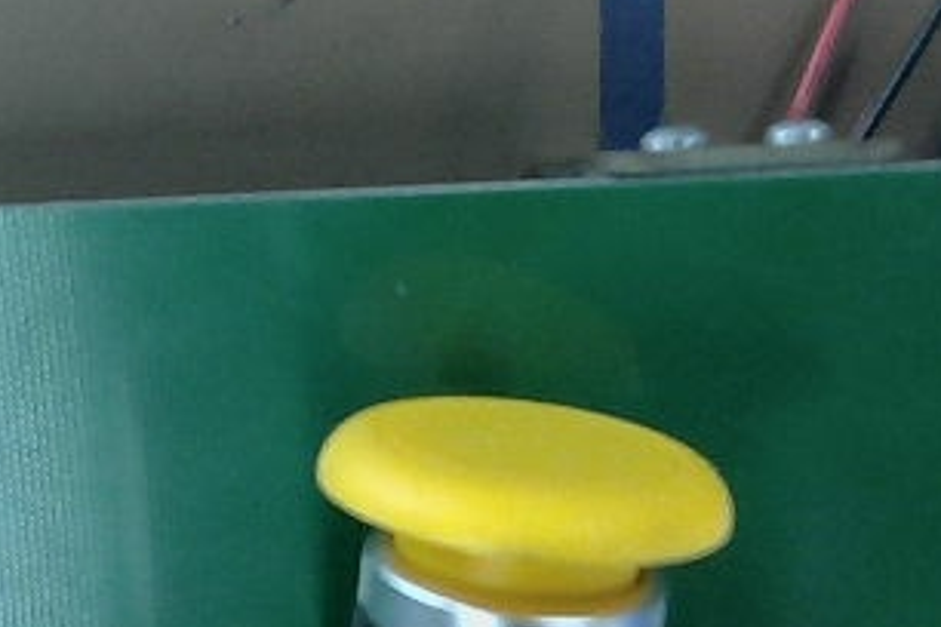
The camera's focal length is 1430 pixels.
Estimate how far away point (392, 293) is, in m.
0.169
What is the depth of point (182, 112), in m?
0.237
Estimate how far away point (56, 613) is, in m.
0.174
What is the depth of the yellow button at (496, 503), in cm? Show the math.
True span ≈ 4.2 cm
Edge pixels: (321, 488), (729, 525)
Span in the image = sqrt((729 - 321)^2 + (525 - 488)^2) = 410 px
Depth = focal length * true span / span in the image = 1430 * 4.2 / 410 = 14.6 cm
